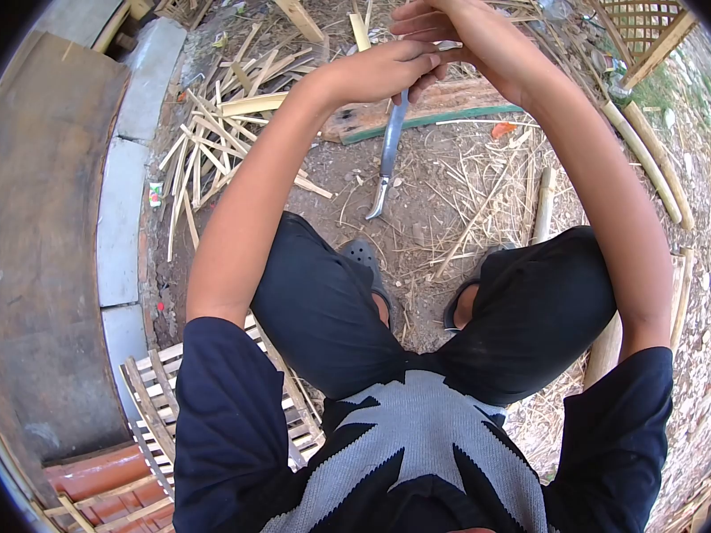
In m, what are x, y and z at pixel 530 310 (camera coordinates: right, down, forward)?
(0.204, 0.051, 0.270)

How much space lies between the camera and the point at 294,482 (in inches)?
7.85

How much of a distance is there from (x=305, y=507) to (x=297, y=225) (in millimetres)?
285

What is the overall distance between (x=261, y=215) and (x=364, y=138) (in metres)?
0.606

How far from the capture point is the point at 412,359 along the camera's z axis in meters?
0.481

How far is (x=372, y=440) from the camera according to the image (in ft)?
0.853

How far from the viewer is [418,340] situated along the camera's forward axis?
704 mm

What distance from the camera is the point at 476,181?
2.222 feet

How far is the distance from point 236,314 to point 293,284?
7.0 cm

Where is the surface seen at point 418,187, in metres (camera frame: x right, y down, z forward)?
(0.171, -0.215, 0.709)

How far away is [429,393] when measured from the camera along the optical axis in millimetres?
338

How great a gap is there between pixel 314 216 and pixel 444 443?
670mm

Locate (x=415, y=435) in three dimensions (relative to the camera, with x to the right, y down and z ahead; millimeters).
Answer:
(71, 204, 278)

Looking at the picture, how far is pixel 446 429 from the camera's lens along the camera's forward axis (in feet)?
0.851

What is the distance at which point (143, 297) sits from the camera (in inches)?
32.79

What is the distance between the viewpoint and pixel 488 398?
35.2 cm

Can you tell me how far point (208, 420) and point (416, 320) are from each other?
0.610 m
